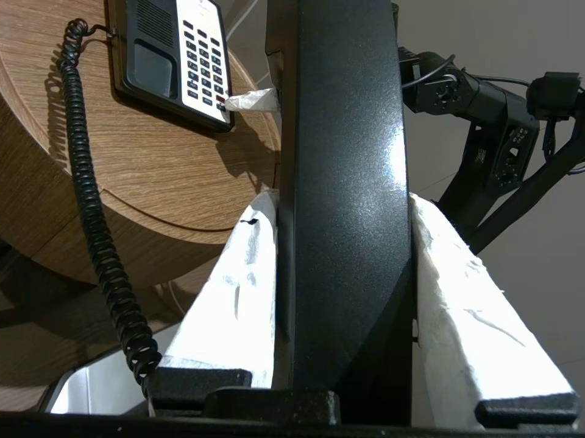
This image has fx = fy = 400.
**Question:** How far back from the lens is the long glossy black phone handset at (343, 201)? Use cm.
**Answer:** 10.0

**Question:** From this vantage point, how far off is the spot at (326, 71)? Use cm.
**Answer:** 11.1

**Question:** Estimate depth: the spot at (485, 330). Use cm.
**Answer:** 7.0

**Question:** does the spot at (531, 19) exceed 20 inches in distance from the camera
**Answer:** Yes.

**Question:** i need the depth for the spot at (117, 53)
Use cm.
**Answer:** 43.7

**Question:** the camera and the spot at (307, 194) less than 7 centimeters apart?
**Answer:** No.

